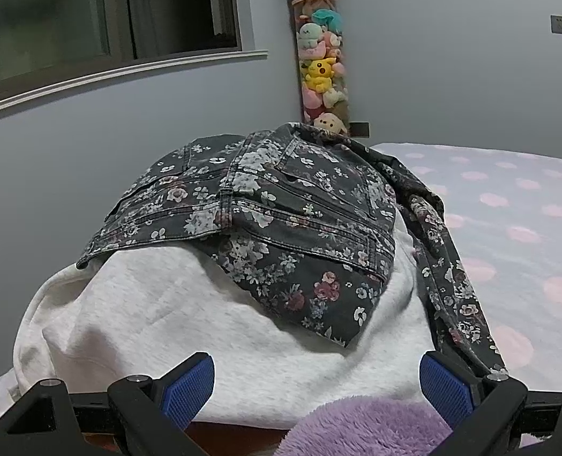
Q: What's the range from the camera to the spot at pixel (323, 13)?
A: Maybe 151.2 cm.
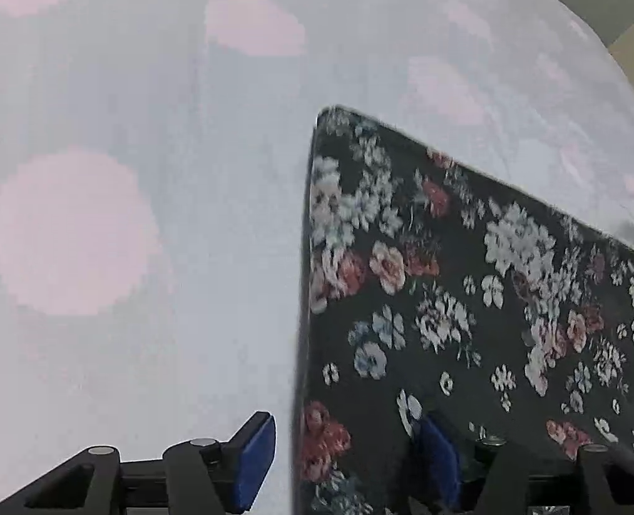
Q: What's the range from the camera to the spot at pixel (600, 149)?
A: Maybe 36.7 cm.
